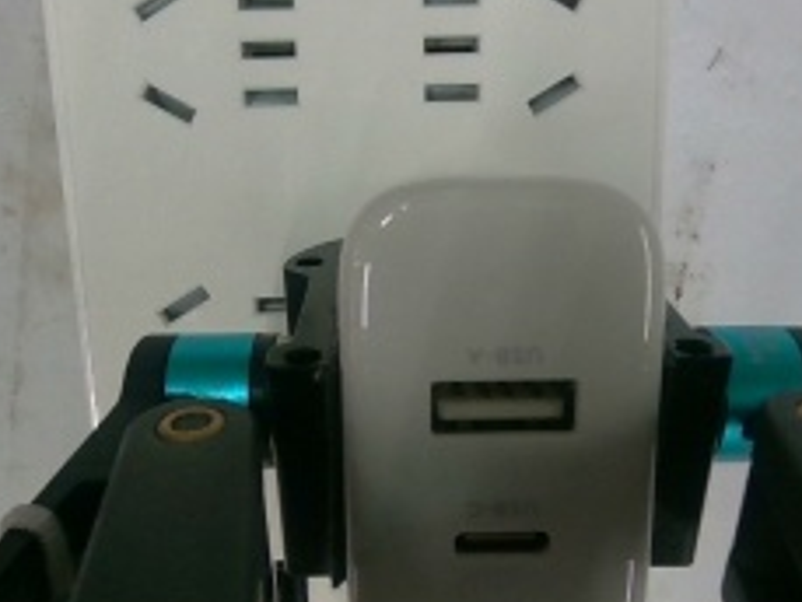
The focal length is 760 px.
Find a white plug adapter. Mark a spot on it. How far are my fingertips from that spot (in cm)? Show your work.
Where the fingertips would meet: pixel (465, 390), depth: about 11.2 cm
White plug adapter: pixel (502, 295), depth: about 8.2 cm
Forward = object depth - fingertip depth = 8.2 - 11.2 = -3.0 cm
Right of the fingertips: about 0.2 cm
Down from the fingertips: about -1.2 cm
Straight-line distance = sqrt(forward^2 + right^2 + down^2) = sqrt((-3.0)^2 + 0.2^2 + (-1.2)^2) = 3.2 cm
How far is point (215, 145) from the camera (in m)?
0.108
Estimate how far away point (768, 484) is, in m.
0.076
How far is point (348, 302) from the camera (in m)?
0.084
